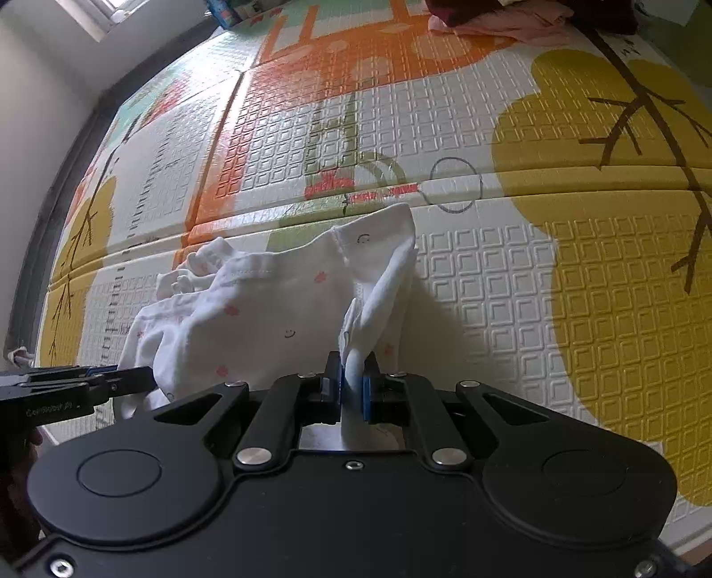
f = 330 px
Farther one, the yellow tree at <623, 249> or the point at <223, 434>? -> The yellow tree at <623, 249>
How far does the camera sit from the stitched hem at <262, 274>? Round it. -> 17 cm
Tell me how far into the scene the point at <159, 443> sits, measured from the camera. Round it. -> 5 cm
What depth would a depth sensor at the camera report for the point at <256, 377>? Round it. -> 17 cm
Which is at a greater distance from the camera, the point at <120, 487> or the point at <243, 147>? -> The point at <243, 147>
